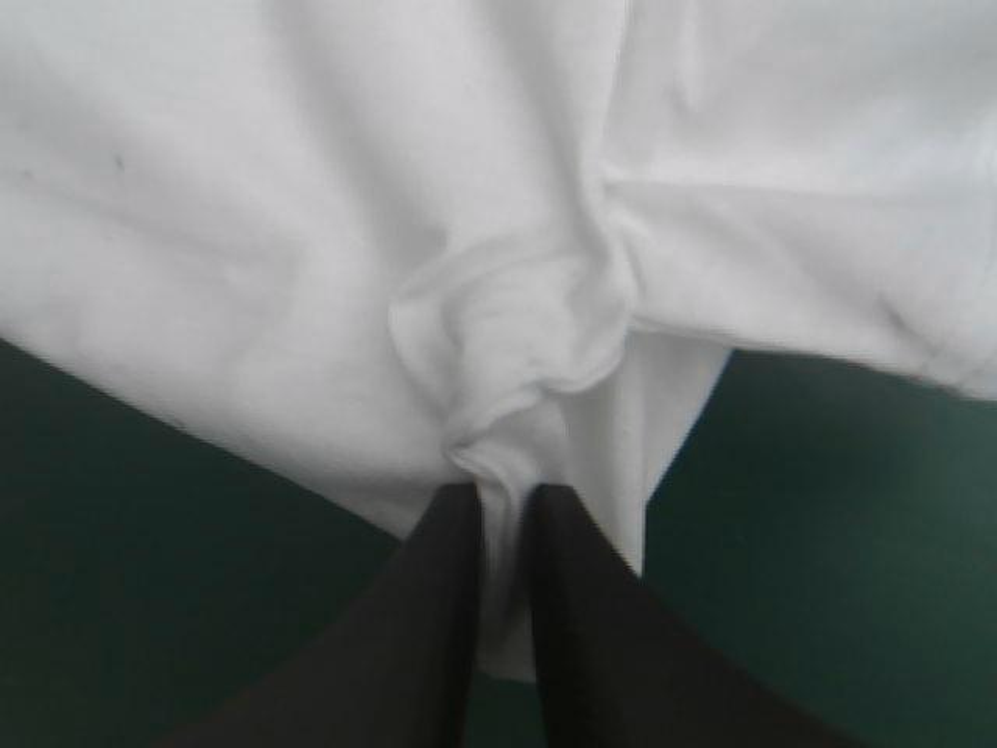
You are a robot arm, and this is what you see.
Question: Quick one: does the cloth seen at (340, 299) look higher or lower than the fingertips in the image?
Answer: In the image, the cloth seen at (340, 299) appears higher than the fingertips.

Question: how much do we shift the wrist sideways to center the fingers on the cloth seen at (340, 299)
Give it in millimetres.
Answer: Around 32 millimeters left.

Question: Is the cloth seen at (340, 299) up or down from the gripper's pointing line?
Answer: Move the gripper up.

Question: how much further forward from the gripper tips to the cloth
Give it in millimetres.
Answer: The cloth is 40 millimeters ahead.

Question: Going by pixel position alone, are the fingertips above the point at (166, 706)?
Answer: Yes.

